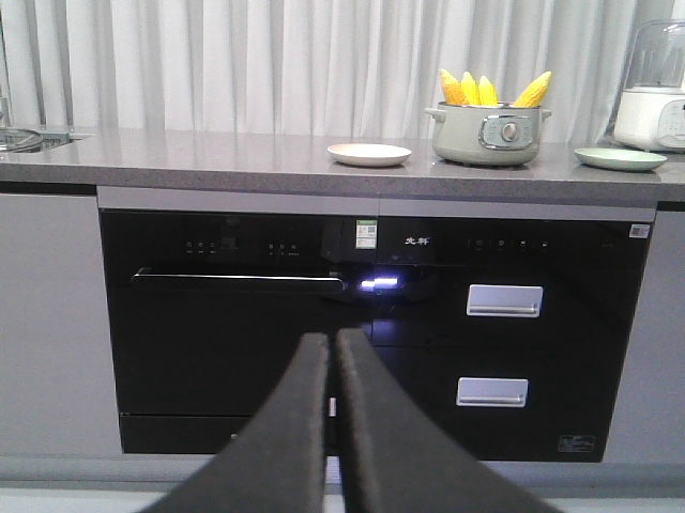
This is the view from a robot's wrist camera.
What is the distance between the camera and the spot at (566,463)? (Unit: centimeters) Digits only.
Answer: 129.7
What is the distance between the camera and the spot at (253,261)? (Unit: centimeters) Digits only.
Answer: 114.2
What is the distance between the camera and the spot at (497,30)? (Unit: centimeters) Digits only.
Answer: 159.5
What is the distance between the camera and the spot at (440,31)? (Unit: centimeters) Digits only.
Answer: 159.5
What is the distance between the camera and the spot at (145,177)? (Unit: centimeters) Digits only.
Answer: 107.8
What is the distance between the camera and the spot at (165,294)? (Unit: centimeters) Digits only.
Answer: 114.3
